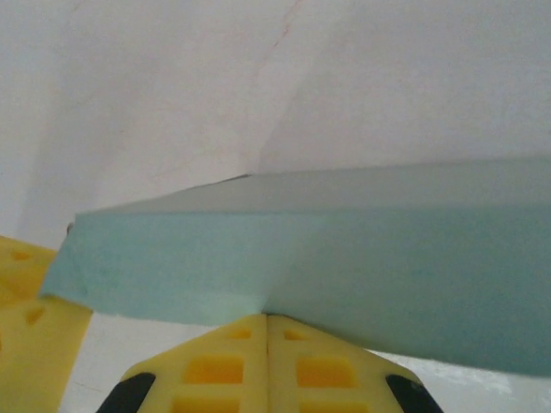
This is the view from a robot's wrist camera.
> Checking: how far is the spot at pixel <0, 320> from my camera right now?
A) 3.8 inches
B) 11.0 inches
C) 6.5 inches
A
> Checking: how far is the spot at pixel <310, 409> from my camera right now?
A) 0.5 inches
B) 1.4 inches
C) 0.8 inches
D) 2.3 inches
D
> Checking: how far is the spot at pixel <416, 133> from my camera right now?
A) 7.7 inches
B) 4.9 inches
C) 3.2 inches
A
> Checking: how far is the spot at pixel <418, 51> from my camera right now?
A) 1.7 inches
B) 7.5 inches
C) 3.6 inches
B
> Checking: how far is the spot at pixel <459, 370> from my camera right now?
A) 5.2 inches
B) 7.8 inches
B
> Checking: how far is the spot at pixel <415, 364> from my camera right now?
A) 3.8 inches
B) 8.2 inches
C) 12.0 inches
D) 5.5 inches
B
